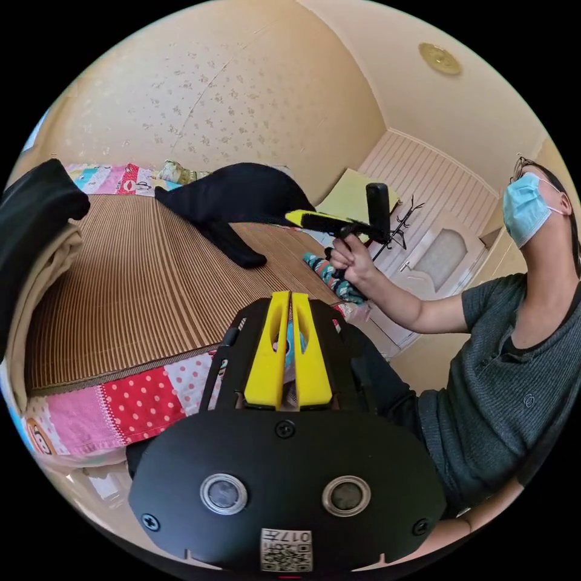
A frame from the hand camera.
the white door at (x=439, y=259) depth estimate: 1960 millimeters.
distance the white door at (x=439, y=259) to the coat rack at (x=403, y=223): 787 millimeters.
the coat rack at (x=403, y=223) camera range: 2027 millimeters.
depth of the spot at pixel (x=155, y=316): 280 millimeters.
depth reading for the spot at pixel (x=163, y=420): 174 millimeters.
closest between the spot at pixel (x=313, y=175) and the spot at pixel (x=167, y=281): The spot at pixel (x=167, y=281).
